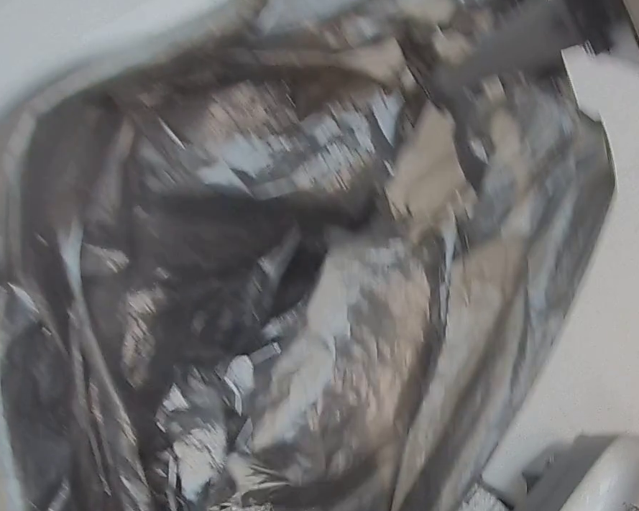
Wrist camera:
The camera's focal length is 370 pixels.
[request] Where along the depth axis is the spot at pixel <525, 430>, counting from the camera? Reply in plain English.
[reply] The distance between the lens and the spot at pixel <525, 430> is 465mm.
[request] Looking at this photo, what's the depth of the spot at pixel <637, 251>? Reply in plain English.
[reply] In camera coordinates, the spot at pixel <637, 251> has a depth of 593mm.
[request] How far is the spot at pixel <616, 463> away from the spot at pixel <633, 290>? Reply in plain English.
[reply] The actual distance between the spot at pixel <616, 463> and the spot at pixel <633, 290> is close to 502mm.
[request] Looking at this photo, is the spot at pixel <632, 454> or the spot at pixel <633, 290> farther from where the picture was taken? Reply in plain English.
[reply] Between the spot at pixel <632, 454> and the spot at pixel <633, 290>, the more distant from the lens is the spot at pixel <633, 290>.
[request] If I drew a straight line from the spot at pixel <632, 454> to the spot at pixel <637, 251>, how long would it be? Reply in plain English.
[reply] The actual distance between the spot at pixel <632, 454> and the spot at pixel <637, 251> is close to 536mm.
[request] Say the depth of the spot at pixel <635, 414>. Reply in plain English.
[reply] The estimated depth of the spot at pixel <635, 414> from the camera is 537mm.
[request] How far is the spot at pixel <566, 422> from me, looking through this camera? Reply in plain English.
[reply] As far as I can tell, the spot at pixel <566, 422> is 488mm from the camera.
[request] Tell me how far it is between the spot at pixel <635, 414> and the spot at pixel <566, 422>. Reply in plain English.
[reply] Measured in 3D, the distance from the spot at pixel <635, 414> to the spot at pixel <566, 422> is 243mm.
